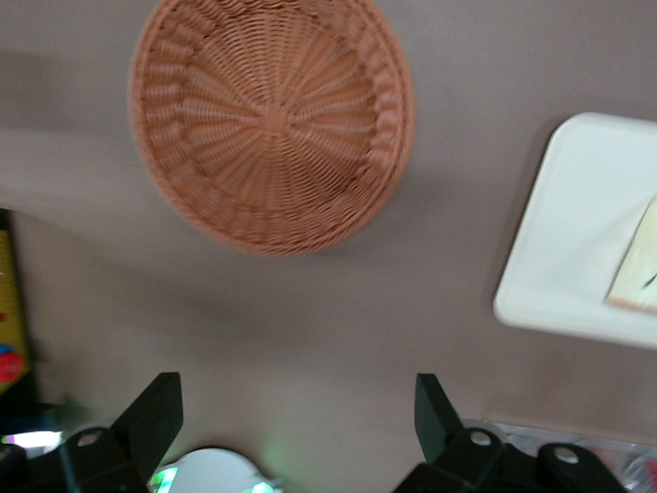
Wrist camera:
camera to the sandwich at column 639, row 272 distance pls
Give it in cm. The depth is 48.4 centimeters.
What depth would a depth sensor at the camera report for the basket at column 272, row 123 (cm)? The basket at column 272, row 123 sits about 44.8 centimeters away.
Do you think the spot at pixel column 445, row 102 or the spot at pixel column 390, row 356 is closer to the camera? It looks like the spot at pixel column 445, row 102 is nearer.
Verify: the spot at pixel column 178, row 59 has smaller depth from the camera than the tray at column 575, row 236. Yes
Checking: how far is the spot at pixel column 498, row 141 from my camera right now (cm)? Roughly 44.8 centimeters.
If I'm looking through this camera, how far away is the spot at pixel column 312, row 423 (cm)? 62.5 centimeters from the camera.
